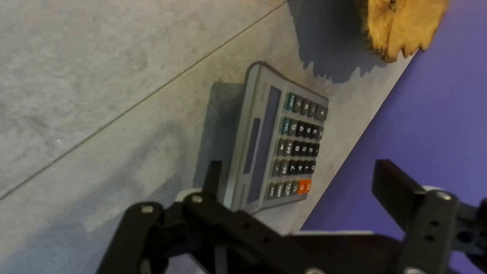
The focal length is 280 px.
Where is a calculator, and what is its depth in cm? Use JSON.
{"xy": [284, 110], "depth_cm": 20.8}
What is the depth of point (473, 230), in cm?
11.1
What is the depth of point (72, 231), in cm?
13.1
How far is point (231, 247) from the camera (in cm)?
8.9
